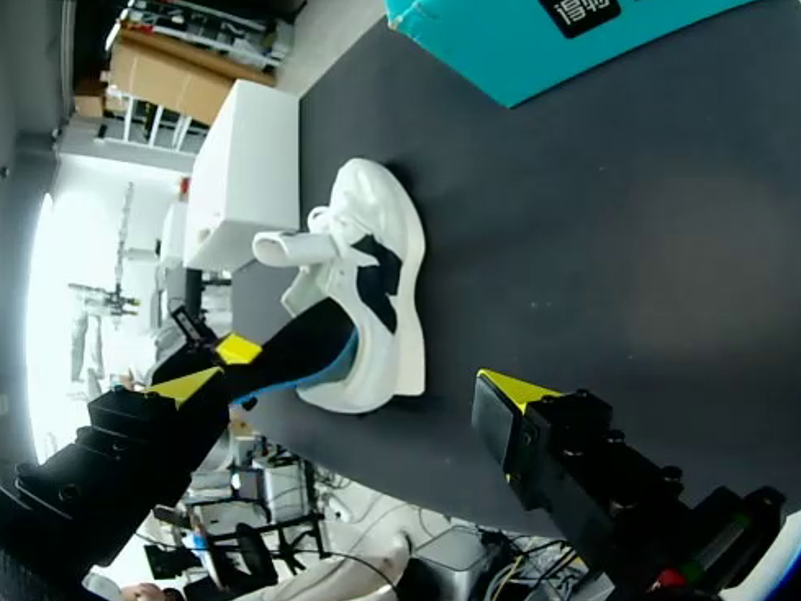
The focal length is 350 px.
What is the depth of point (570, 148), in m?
0.243
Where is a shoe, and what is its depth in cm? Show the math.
Position in the image: (371, 223)
Opposite edges: (327, 205), (388, 399)
Span in pixels = √((388 - 327)² + (399 - 205)²) = 203 px
Actual span ≈ 21.3 cm
Depth = focal length · actual span / span in pixels = 350 · 21.3 / 203 = 36.7 cm
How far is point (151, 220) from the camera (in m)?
4.333
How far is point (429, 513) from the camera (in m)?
1.113
